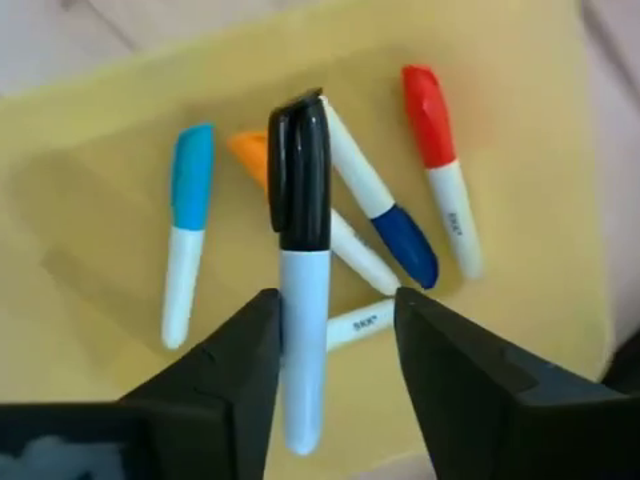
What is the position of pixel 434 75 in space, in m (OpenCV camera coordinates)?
(0.042, -0.060, 0.161)

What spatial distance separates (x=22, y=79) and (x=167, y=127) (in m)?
0.053

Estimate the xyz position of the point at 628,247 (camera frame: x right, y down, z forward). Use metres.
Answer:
(0.139, 0.003, 0.201)

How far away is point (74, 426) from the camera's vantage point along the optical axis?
0.034 metres

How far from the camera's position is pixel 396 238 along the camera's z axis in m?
0.172

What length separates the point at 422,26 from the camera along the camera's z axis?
6.43 inches

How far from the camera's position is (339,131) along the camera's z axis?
0.158 meters

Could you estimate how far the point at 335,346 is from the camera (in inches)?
7.13

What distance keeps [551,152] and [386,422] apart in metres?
0.139

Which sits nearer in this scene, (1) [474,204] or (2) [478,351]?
(2) [478,351]

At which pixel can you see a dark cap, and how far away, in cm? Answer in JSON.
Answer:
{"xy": [304, 187], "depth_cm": 9.7}

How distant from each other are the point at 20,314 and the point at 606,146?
9.97 inches

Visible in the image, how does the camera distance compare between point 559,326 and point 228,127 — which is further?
point 559,326

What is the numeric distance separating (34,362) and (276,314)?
0.487ft

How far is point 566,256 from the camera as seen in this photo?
0.198 metres

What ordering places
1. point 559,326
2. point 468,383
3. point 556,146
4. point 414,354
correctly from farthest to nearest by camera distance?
point 559,326 → point 556,146 → point 414,354 → point 468,383

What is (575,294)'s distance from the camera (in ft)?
0.669

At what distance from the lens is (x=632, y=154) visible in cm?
18.9
